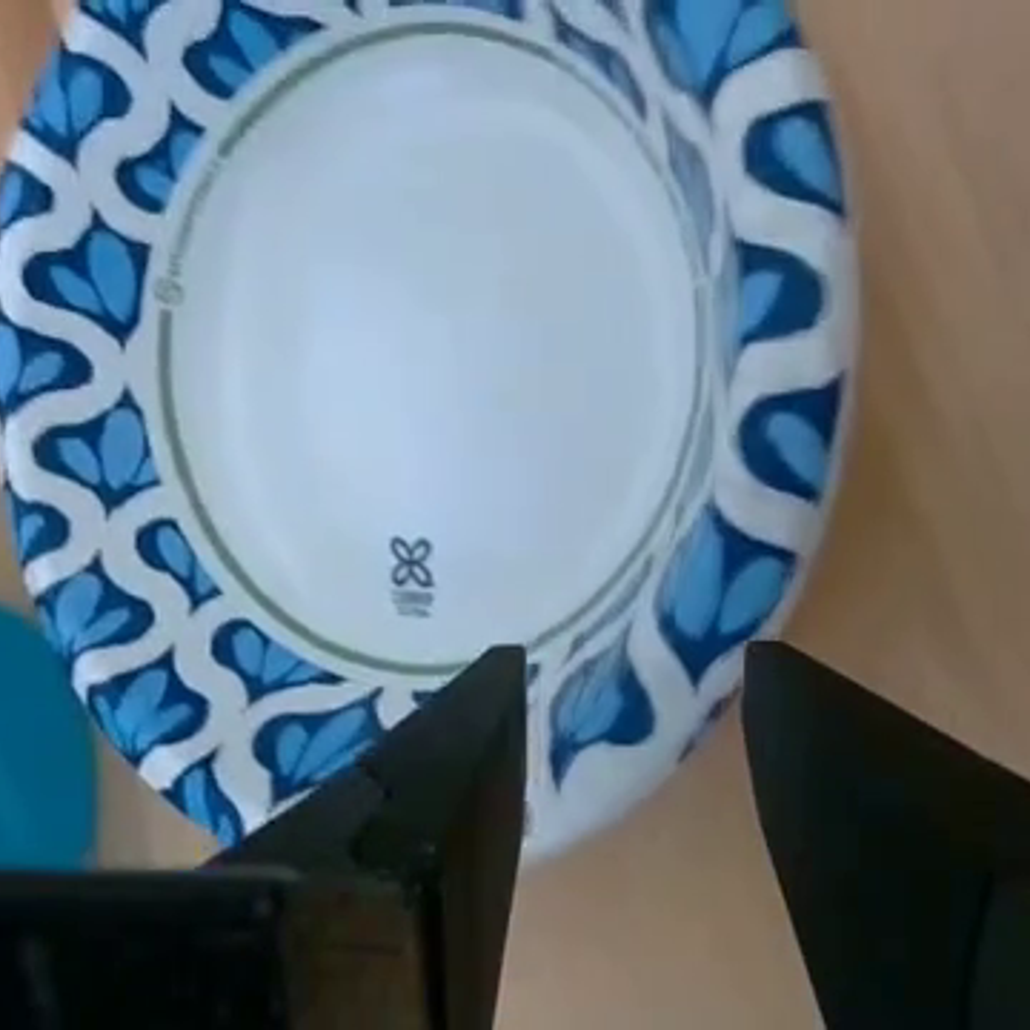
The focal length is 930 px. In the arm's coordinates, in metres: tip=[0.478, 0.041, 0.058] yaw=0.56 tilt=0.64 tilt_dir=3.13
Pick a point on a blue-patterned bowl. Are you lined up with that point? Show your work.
Blue-patterned bowl: pixel (419, 273)
Spot straight below the gripper: (672, 662)
Error right in the picture ~ -0.074 m
Error up in the picture ~ 0.066 m
Picture right, in the arm's axes = (cos(yaw), sin(yaw)) = (cos(0.56), sin(0.56)) = (0.847, 0.531)
Picture up, in the arm's axes = (-sin(yaw), cos(yaw)) = (-0.531, 0.847)
Move = error right * picture right + error up * picture up = -0.074 * (0.847, 0.531) + 0.066 * (-0.531, 0.847) = (-0.098, 0.017) m
New position = tip + move = (0.478, 0.041) + (-0.098, 0.017) = (0.380, 0.058) m
Distance to move = sqrt((-0.098)**2 + 0.017**2) = 0.099 m
Lined up (within 0.02 m)? 0.099 >= 0.02, so no
